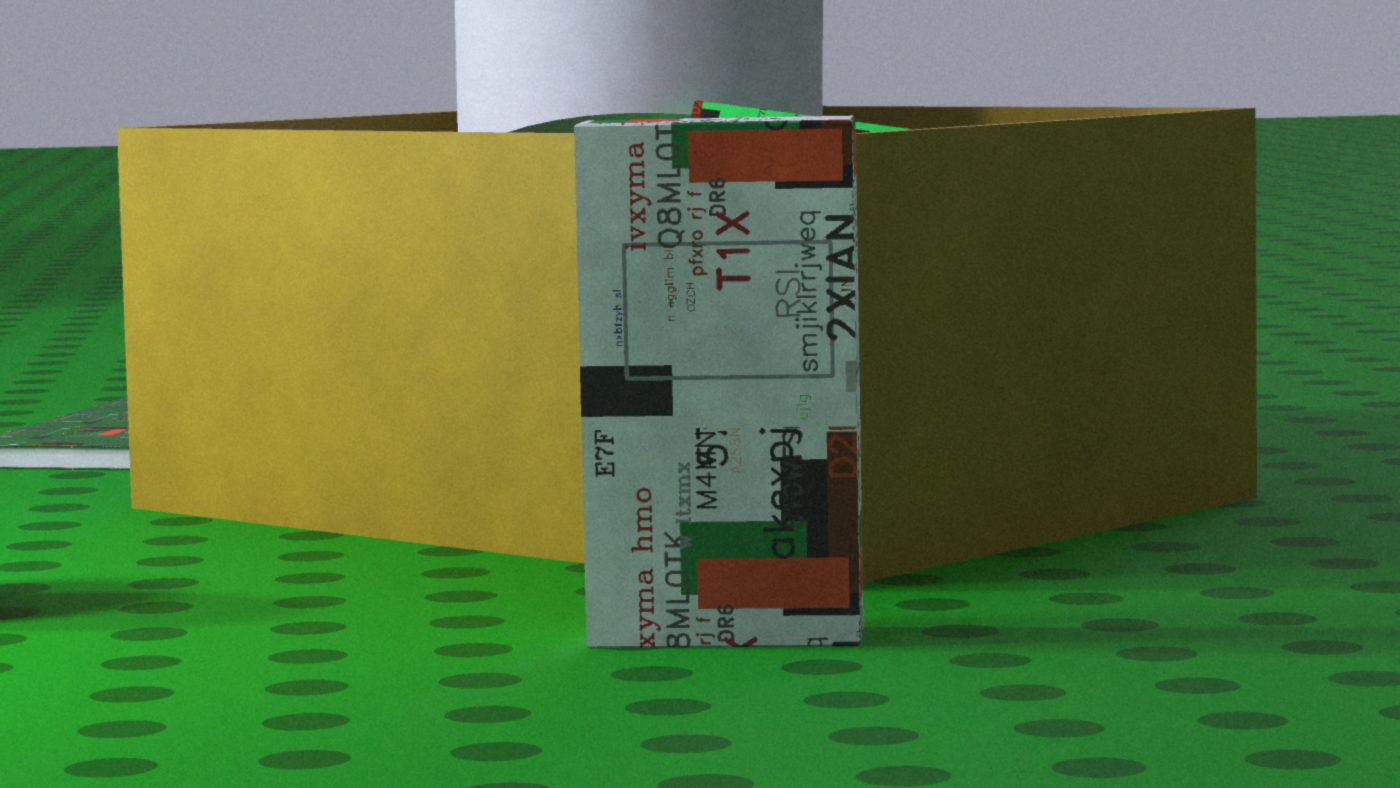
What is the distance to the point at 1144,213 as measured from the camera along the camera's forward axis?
4.860 ft

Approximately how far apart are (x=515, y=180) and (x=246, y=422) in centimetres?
19.8

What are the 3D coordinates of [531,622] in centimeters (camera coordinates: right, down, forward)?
(-6.1, 8.2, 128.2)

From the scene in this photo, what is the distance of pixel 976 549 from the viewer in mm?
1408

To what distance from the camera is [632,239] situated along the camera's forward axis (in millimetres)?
1211

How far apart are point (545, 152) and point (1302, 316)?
1115mm

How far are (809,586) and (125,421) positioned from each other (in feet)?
2.305

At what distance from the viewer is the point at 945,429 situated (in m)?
1.388

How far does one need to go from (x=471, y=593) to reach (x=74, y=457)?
1.477ft

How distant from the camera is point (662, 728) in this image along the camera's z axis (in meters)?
1.090

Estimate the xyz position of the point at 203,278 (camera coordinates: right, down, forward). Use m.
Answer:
(-0.216, -0.050, 1.552)

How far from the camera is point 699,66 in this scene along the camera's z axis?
5.085 feet

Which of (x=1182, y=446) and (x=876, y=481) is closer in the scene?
(x=876, y=481)

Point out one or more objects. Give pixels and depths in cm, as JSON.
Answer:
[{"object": "box", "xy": [720, 381], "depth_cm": 121.4}]

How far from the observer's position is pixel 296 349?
1.516 metres

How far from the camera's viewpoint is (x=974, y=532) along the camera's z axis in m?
1.406

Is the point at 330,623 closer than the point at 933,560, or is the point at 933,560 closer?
the point at 330,623

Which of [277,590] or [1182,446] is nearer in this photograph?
[277,590]
